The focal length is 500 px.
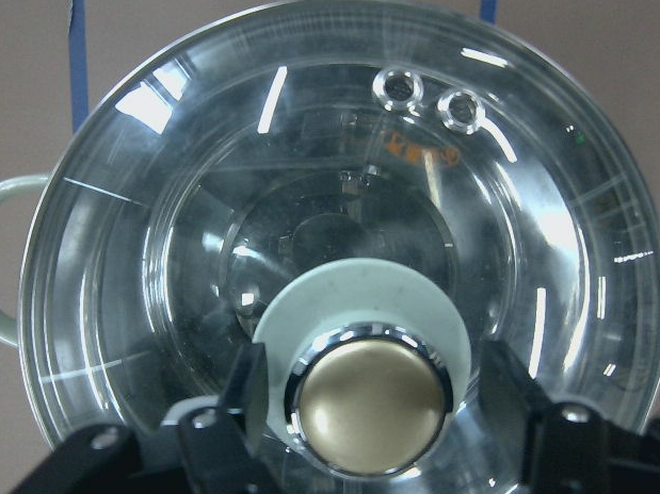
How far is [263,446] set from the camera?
3.84 inches

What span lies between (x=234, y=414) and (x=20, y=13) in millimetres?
295

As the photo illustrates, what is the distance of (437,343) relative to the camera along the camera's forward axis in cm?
14.6

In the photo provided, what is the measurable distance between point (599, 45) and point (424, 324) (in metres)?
0.25

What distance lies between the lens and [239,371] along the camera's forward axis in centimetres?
12.9

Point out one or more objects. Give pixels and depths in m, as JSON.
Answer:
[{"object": "knob", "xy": [371, 410], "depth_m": 0.129}]

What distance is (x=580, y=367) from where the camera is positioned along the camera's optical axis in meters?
0.21

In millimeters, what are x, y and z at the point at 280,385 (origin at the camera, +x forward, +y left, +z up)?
(145, 14, -40)

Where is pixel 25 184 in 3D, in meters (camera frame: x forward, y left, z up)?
(0.186, 0.113, 0.023)

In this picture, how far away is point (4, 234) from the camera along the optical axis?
31.1cm

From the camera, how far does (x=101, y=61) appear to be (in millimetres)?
295

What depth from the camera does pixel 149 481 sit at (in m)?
0.09

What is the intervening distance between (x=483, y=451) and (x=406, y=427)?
4.5 cm

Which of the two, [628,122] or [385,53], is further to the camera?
[628,122]

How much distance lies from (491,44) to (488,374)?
0.11m

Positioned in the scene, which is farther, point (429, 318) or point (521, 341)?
point (521, 341)

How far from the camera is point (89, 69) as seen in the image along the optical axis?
0.29 meters

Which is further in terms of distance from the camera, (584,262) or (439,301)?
(584,262)
